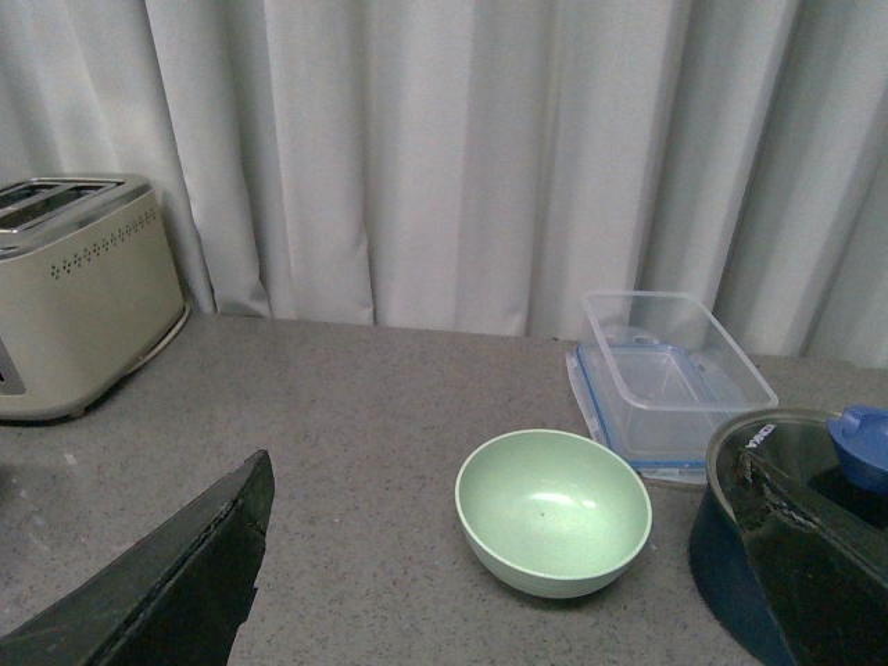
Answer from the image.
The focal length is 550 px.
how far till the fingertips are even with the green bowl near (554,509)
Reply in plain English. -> For the fingertips to be even with the green bowl near (554,509), the arm must advance 234 mm.
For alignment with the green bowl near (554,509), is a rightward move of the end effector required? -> Yes.
